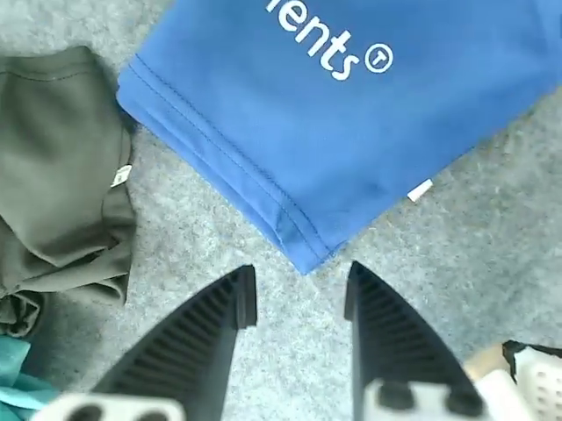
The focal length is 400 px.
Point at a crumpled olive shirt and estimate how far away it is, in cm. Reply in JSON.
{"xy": [61, 167], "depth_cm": 18.3}
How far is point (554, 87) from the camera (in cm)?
18.7
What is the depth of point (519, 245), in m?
0.214
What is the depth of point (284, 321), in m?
0.242
